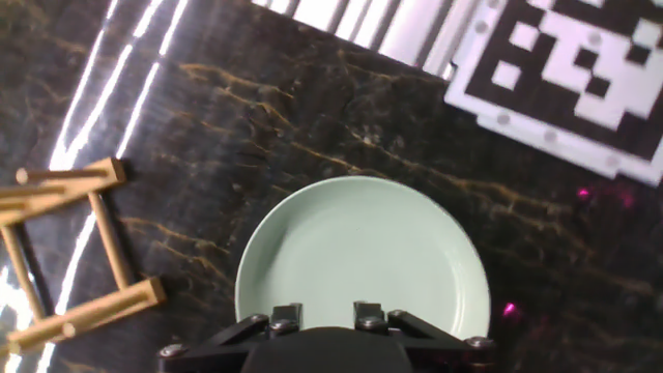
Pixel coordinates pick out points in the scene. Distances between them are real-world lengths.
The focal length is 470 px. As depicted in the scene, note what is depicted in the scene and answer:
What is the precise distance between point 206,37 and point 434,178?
0.755ft

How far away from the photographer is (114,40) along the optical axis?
421 millimetres

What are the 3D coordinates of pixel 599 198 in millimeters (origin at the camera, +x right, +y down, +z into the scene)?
(204, 12, 363)

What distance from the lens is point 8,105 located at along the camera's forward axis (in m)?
0.437

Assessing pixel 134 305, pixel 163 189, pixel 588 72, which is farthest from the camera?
pixel 163 189

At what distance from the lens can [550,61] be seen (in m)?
0.363

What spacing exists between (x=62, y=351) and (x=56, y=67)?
26.0 cm

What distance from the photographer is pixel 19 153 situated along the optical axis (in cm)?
43.6

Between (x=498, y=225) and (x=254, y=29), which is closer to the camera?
(x=498, y=225)

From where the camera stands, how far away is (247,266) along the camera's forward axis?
1.243ft

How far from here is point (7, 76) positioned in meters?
0.437

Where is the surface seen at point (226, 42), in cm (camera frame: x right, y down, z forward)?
(-9.4, -12.0, 40.6)

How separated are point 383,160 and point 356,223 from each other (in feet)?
0.187

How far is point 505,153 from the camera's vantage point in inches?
14.70

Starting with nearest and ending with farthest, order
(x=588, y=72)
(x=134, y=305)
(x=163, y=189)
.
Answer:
1. (x=588, y=72)
2. (x=134, y=305)
3. (x=163, y=189)

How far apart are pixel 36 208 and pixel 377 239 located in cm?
30.5

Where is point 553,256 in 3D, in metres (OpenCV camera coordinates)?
(0.172, 0.058, 0.369)

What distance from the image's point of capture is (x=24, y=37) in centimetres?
43.4

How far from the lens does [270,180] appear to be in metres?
0.401

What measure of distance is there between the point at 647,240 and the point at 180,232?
379 millimetres

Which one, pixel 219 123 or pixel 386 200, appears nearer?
pixel 386 200

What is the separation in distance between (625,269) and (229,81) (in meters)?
0.353
